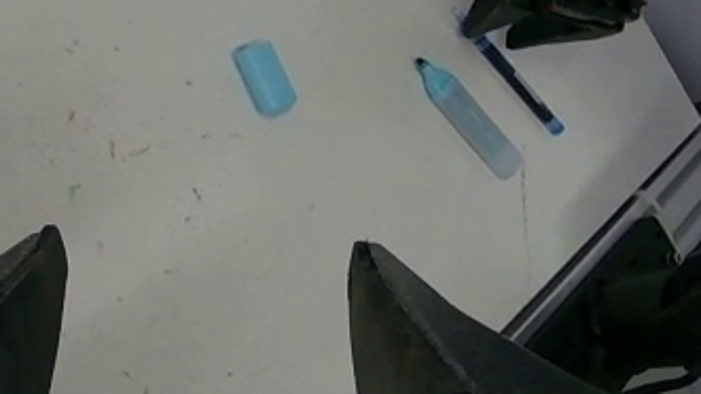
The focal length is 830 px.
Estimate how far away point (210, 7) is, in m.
0.489
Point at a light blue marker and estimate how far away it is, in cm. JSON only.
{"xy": [443, 87], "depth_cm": 55.1}
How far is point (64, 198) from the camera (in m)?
0.416
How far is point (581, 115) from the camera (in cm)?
63.1
